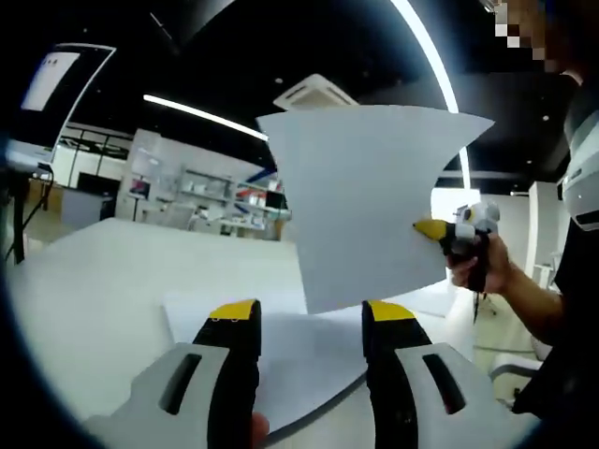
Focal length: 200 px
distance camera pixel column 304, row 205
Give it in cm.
The depth is 24.7 centimetres.
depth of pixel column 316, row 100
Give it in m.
That's 2.248 metres.
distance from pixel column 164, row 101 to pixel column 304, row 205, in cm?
Around 387.5 centimetres.
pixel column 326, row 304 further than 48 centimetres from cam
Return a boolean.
false
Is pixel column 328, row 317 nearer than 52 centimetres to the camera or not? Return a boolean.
true
